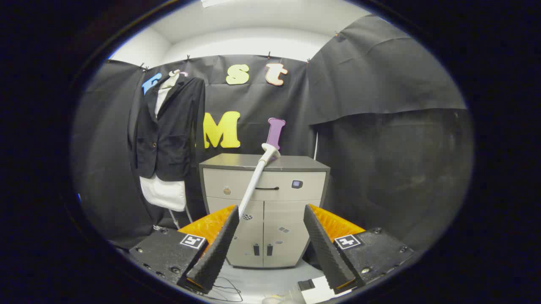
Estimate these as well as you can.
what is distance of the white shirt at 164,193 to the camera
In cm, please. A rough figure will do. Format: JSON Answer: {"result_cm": 47}
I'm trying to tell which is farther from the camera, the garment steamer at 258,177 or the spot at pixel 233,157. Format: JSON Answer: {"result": "spot at pixel 233,157"}
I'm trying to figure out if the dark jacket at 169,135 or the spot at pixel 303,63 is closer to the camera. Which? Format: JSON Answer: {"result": "dark jacket at 169,135"}
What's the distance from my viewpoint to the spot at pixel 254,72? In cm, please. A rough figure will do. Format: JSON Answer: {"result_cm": 95}
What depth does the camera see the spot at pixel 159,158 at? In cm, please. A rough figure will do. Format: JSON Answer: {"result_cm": 48}
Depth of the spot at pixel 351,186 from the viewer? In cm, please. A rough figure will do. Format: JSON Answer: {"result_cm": 65}
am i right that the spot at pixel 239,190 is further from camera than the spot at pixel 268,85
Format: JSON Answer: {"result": false}
